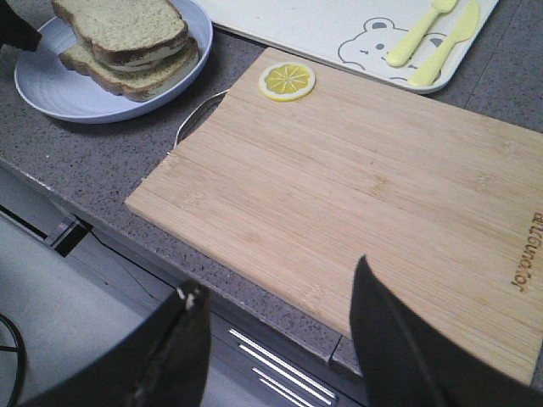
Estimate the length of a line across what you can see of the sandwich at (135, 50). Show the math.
Actual size ≈ 15.6 cm
Edge pixels: (64, 50), (197, 50)
Apparent size = 197 - 64 = 133 px
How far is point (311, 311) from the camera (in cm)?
30.3
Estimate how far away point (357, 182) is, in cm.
35.7
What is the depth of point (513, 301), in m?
0.288
